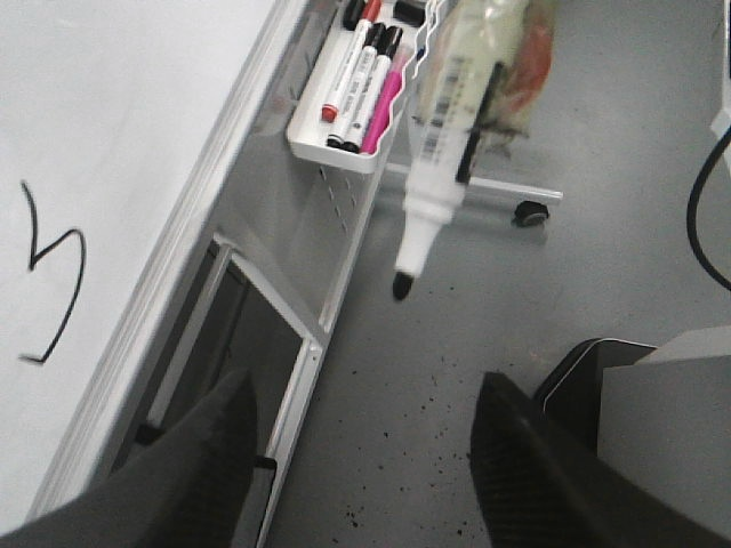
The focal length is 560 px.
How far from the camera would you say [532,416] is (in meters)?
0.09

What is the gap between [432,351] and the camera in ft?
3.52

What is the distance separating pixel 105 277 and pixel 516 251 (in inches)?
37.87

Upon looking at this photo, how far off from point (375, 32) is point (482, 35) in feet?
1.43

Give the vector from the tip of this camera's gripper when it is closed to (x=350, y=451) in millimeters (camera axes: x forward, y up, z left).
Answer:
(896, -325, 29)

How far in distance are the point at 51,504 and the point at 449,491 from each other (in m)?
0.82

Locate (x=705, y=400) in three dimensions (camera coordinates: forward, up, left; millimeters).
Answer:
(588, -154, -351)

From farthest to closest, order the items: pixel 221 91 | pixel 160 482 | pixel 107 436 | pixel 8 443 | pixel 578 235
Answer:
pixel 578 235, pixel 221 91, pixel 107 436, pixel 8 443, pixel 160 482

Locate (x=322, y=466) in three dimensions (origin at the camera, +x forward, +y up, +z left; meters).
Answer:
(1.007, -0.383, 0.078)

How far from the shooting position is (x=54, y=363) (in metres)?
0.26

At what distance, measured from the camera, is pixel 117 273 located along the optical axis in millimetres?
280

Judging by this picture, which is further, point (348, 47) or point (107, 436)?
point (348, 47)

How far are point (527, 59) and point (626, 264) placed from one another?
107.1 centimetres

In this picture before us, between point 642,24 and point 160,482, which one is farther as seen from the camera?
point 642,24

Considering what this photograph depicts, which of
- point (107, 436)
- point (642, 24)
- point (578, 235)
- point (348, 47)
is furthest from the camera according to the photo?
point (642, 24)

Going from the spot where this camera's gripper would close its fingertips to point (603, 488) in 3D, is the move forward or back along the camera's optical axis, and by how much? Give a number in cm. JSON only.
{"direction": "back", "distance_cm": 4.2}

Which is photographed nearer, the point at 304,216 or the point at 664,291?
the point at 304,216

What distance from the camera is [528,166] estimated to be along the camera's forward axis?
3.974 ft

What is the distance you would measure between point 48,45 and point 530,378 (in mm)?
949

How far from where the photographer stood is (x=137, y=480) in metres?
0.07

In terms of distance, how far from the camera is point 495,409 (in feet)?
0.32

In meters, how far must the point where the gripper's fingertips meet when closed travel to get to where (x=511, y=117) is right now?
0.08

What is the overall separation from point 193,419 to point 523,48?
0.11 m

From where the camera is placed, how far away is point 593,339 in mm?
1011

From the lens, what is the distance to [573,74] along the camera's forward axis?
4.238 feet

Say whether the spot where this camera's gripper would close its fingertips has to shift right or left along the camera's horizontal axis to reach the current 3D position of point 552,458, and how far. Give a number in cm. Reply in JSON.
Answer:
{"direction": "right", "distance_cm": 2.7}

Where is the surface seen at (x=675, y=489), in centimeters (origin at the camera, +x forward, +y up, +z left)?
(60.3, -25.2, -32.8)
